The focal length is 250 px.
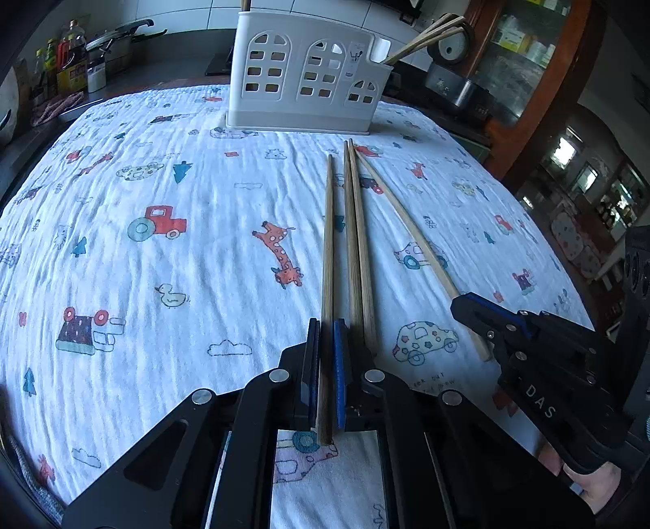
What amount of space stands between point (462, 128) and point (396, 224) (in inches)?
34.22

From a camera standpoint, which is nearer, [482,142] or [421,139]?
[421,139]

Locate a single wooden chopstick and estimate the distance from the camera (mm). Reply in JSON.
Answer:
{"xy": [327, 252], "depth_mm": 161}

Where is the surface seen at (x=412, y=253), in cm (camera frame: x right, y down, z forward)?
(6.4, -0.7, 18.4)

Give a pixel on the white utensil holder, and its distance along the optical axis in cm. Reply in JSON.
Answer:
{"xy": [305, 77], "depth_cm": 21.8}

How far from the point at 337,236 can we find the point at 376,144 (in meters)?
0.19

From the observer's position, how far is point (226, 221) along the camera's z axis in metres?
0.16

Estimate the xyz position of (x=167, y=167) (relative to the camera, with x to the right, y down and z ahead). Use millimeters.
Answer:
(-143, -85, 178)

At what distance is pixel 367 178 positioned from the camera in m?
0.23

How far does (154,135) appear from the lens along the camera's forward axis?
0.21 metres

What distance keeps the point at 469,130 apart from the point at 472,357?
990 millimetres

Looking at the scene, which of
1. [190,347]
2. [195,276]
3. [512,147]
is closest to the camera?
[190,347]

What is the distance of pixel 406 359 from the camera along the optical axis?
13.1cm

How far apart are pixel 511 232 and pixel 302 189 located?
0.919ft

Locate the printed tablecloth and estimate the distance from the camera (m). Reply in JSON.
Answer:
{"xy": [162, 252], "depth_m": 0.131}

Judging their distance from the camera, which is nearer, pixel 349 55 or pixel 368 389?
pixel 368 389

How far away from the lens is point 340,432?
10.0cm

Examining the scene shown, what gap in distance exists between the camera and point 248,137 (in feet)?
0.78

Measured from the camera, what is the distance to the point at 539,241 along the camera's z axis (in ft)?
0.97

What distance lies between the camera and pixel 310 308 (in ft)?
0.45
